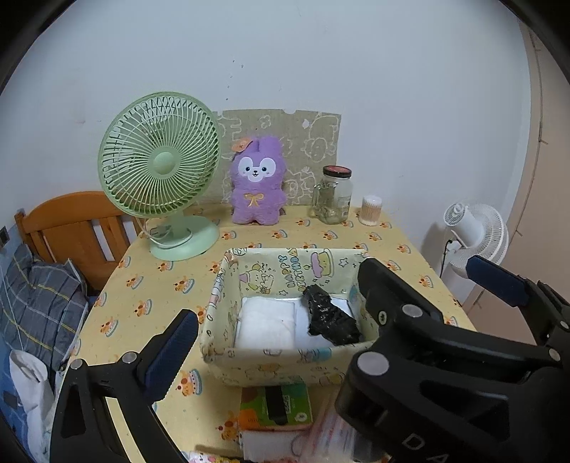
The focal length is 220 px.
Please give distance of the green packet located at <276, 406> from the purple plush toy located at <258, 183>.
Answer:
Roughly 44.4 cm
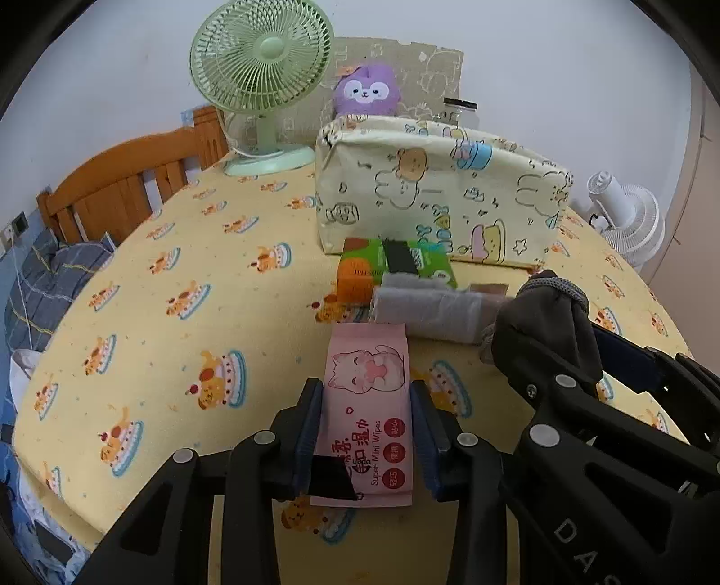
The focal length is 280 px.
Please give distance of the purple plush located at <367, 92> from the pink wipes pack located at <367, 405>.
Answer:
Roughly 56.5 cm
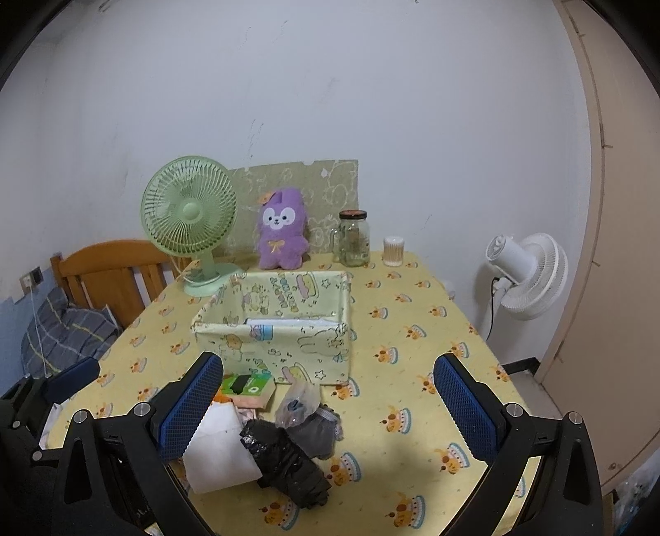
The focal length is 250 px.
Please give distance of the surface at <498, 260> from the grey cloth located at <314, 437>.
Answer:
Roughly 67.0 cm
